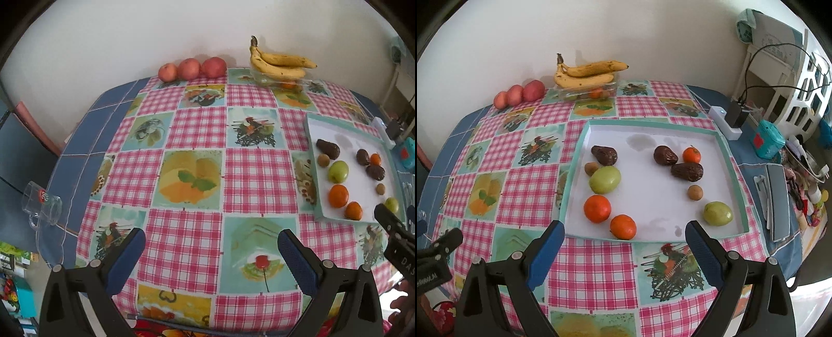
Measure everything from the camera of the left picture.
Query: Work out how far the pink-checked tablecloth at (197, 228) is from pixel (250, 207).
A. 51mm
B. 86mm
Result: B.
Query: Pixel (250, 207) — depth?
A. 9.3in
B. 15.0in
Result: A.
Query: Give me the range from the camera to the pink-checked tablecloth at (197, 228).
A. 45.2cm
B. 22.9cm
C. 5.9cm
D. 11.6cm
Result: B.
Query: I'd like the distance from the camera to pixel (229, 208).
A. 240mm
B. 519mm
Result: A.
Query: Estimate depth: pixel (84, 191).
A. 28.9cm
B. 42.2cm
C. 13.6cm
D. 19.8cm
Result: A.
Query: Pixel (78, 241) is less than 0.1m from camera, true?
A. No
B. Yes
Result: A.
